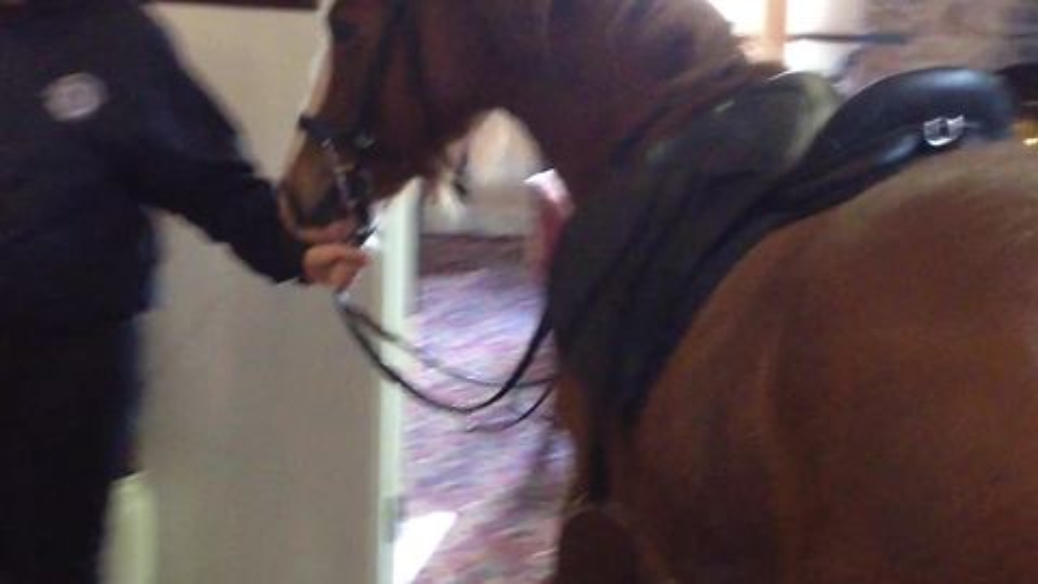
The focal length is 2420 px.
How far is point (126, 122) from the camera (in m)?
3.762
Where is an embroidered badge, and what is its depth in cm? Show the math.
Position in the image: (74, 98)
Opposite edges: (44, 104), (107, 89)
Size in the image = sqrt((107 - 44)**2 + (104 - 89)**2) = 65 px
Actual size ~ 10.0 cm
Depth = focal length * actual size / size in the image = 2420 * 10.0 / 65 = 372.3 cm
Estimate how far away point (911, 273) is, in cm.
304.1
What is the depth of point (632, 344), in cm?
334.3
